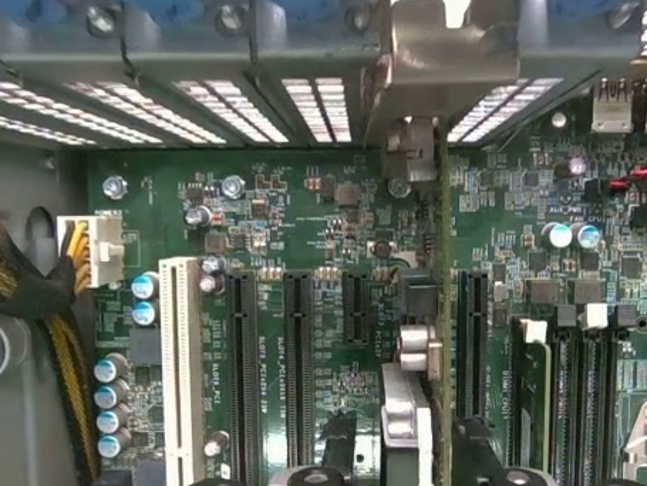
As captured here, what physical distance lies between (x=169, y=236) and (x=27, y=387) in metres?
0.066

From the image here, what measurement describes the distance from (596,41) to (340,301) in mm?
131

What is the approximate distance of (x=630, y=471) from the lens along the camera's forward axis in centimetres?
19.3

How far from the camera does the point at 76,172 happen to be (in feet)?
0.679

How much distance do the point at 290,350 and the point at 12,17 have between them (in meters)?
0.139

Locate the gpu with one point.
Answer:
(408,387)

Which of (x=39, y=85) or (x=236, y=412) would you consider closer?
(x=39, y=85)

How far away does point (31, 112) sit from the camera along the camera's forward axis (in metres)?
0.138

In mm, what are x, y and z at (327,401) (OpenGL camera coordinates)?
(2, -58, -203)

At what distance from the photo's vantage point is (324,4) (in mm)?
85

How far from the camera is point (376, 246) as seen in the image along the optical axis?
19.8 centimetres

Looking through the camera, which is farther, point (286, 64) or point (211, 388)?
point (211, 388)

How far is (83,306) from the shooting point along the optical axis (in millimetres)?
199

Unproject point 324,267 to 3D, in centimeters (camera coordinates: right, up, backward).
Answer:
(0.1, -0.9, -20.1)

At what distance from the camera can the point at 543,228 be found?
0.640 ft

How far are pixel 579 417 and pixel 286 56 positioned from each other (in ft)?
0.556

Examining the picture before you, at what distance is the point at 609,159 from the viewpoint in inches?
7.55
